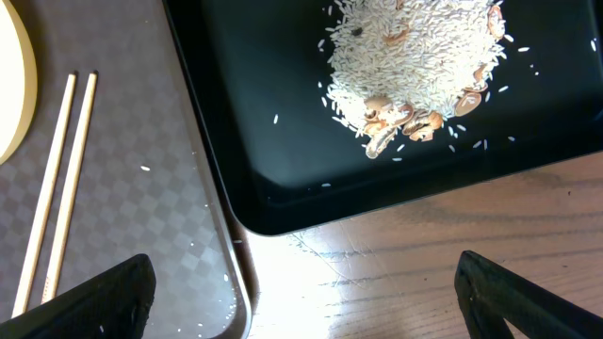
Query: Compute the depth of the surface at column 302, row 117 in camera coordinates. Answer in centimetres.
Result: I'd estimate 22.3 cm.
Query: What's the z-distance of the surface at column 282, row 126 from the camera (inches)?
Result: Depth: 8.8 in.
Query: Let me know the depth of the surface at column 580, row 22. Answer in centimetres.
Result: That's 20.3 cm.
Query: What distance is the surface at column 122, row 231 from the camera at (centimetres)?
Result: It's about 24.4 cm away.
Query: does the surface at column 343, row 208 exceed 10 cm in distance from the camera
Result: Yes
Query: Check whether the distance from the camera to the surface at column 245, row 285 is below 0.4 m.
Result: Yes
